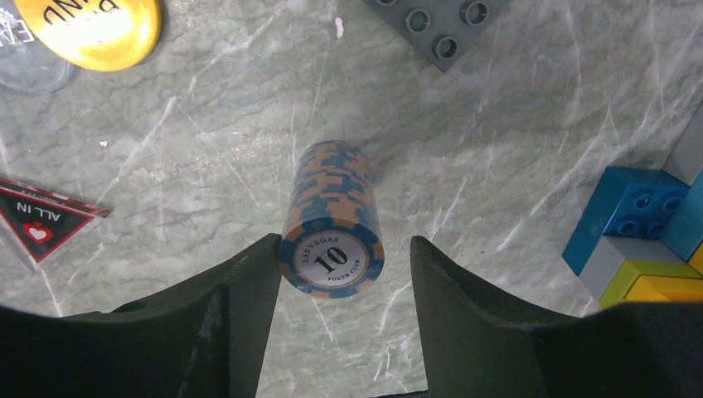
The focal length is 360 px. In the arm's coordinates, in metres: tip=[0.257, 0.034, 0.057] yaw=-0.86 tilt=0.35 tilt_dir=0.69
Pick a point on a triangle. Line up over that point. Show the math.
Triangle: at (45, 215)
Spot straight below the gripper: (344, 242)
Gap right in the picture ≈ -0.165 m
Gap up in the picture ≈ -0.016 m (as if seen from straight overhead; perspective puts the point's pixel above the landing spot)
Picture right, in the arm's axes = (cos(yaw), sin(yaw)) = (cos(-0.86), sin(-0.86)) = (0.652, -0.758)
Picture up, in the arm's axes = (-sin(yaw), cos(yaw)) = (0.758, 0.652)
Move = gap right · picture right + gap up · picture up = -0.165 · (0.652, -0.758) + (-0.016) · (0.758, 0.652) = (-0.120, 0.115) m
Target = tip + move = (0.257, 0.034) + (-0.120, 0.115) = (0.137, 0.149) m
Length of the move = √((-0.120)² + 0.115²) = 0.166 m
Lined up before moving (within 0.02 m)? 0.166 ≥ 0.02, so no
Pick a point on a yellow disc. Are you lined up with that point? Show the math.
Yellow disc: at (101, 32)
Spot straight below the gripper: (344, 242)
Gap right in the picture ≈ -0.098 m
Gap up in the picture ≈ 0.076 m
Picture right, in the arm's axes = (cos(yaw), sin(yaw)) = (cos(-0.86), sin(-0.86)) = (0.652, -0.758)
Picture up, in the arm's axes = (-sin(yaw), cos(yaw)) = (0.758, 0.652)
Move = gap right · picture right + gap up · picture up = -0.098 · (0.652, -0.758) + 0.076 · (0.758, 0.652) = (-0.006, 0.124) m
Target = tip + move = (0.257, 0.034) + (-0.006, 0.124) = (0.251, 0.158) m
Length of the move = √((-0.006)² + 0.124²) = 0.124 m
Lined up (within 0.02 m)? 0.124 ≥ 0.02, so no
